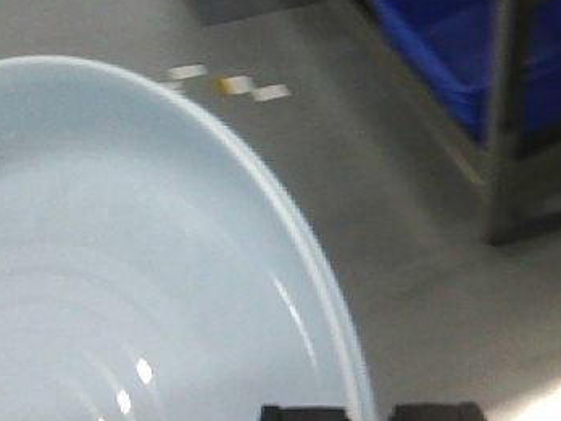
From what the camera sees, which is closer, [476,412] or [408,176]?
[476,412]

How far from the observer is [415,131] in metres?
1.785

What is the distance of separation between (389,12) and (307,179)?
1.252ft

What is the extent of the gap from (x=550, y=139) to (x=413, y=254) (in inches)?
13.14

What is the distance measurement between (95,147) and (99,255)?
24mm

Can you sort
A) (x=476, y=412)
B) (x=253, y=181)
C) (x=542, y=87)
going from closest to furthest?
1. (x=476, y=412)
2. (x=253, y=181)
3. (x=542, y=87)

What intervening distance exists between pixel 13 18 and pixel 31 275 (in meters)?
2.373

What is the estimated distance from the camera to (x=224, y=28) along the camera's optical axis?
87.04 inches

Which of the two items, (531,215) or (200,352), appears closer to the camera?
(200,352)

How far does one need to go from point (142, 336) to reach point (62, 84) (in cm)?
5.7

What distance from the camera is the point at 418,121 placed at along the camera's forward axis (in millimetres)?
1807

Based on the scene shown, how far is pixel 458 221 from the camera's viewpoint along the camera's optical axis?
5.111ft

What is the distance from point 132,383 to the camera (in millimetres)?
170

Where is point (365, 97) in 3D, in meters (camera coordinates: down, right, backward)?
(-0.268, 0.201, -1.894)

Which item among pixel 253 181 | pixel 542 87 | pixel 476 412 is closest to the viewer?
pixel 476 412

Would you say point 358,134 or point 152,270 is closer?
point 152,270

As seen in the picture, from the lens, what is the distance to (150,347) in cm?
17.0

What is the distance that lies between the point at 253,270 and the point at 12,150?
0.068 m

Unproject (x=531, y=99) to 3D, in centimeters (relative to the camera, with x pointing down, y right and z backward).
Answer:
(-19.8, 44.2, -138.4)

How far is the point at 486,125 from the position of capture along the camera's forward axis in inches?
53.78

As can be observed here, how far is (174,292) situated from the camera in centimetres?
16.9

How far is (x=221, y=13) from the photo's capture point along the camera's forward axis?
2.281 m

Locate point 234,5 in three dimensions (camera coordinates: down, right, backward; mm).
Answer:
(-575, -125, -2305)
